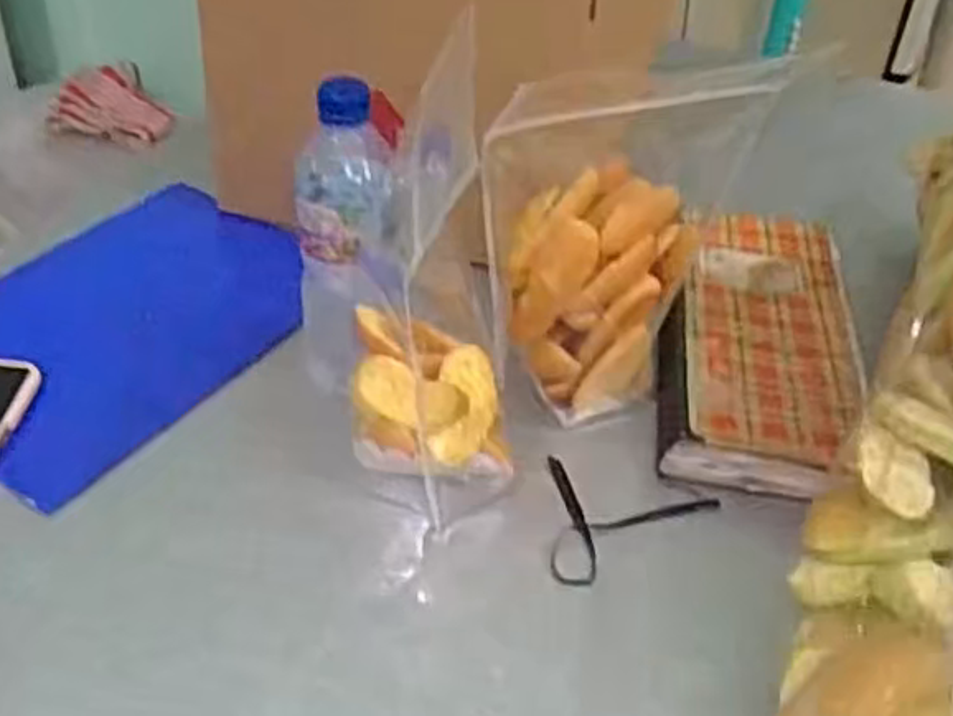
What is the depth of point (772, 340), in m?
0.739
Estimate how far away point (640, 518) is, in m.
0.630
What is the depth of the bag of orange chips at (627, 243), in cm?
66.2
